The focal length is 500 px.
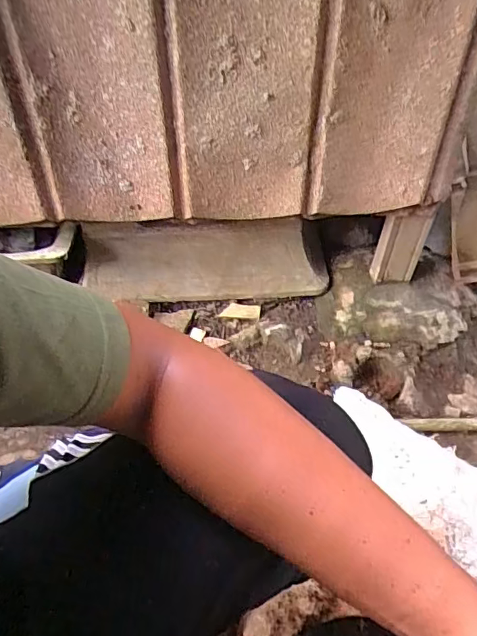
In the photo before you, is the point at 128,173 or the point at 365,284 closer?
the point at 128,173

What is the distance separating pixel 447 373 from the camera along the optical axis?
0.951 m

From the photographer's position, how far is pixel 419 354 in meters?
0.937

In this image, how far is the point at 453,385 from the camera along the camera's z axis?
37.12 inches

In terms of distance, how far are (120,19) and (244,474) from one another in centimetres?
56.0

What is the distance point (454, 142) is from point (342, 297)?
0.355 meters

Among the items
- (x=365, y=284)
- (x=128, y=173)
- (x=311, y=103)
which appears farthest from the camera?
(x=365, y=284)

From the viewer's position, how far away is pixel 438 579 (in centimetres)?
28.2

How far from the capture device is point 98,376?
1.051 feet

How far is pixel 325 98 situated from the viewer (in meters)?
0.655

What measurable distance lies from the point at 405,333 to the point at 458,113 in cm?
39.3

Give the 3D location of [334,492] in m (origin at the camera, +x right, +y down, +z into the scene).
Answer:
(0.058, 0.106, 0.306)

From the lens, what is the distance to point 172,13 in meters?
0.602

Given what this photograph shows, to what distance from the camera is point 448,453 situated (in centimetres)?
83.5

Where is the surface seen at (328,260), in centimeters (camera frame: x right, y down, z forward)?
(17.9, -11.6, 100.9)

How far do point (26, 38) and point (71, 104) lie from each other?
8.9 centimetres

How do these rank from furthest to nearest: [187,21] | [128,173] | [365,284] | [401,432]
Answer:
[365,284]
[401,432]
[128,173]
[187,21]

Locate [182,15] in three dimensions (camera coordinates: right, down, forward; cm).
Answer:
(-6.8, -36.4, 60.6)

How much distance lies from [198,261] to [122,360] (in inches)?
26.82

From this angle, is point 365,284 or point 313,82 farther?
point 365,284

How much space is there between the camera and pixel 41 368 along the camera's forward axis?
0.296 m

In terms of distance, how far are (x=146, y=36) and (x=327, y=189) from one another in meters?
0.321
